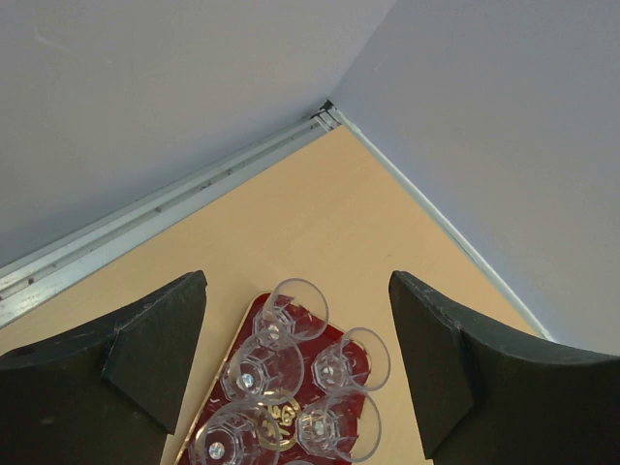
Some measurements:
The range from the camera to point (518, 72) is 21.3 inches.
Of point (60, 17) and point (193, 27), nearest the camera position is point (60, 17).
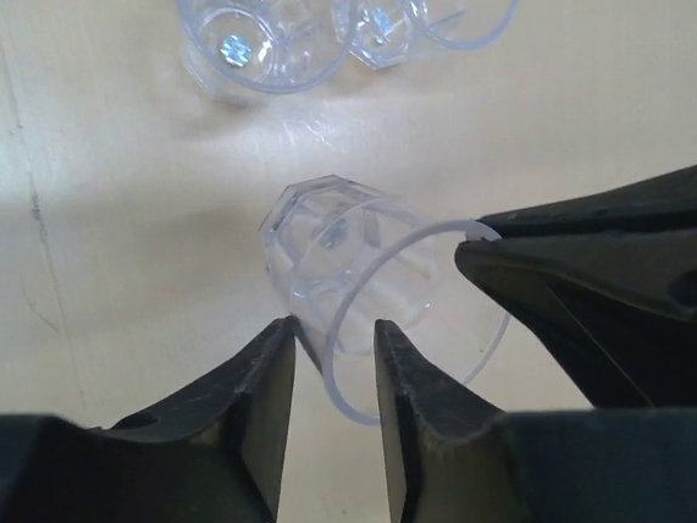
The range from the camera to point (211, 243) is 9.1 inches.
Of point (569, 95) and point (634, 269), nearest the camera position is point (634, 269).
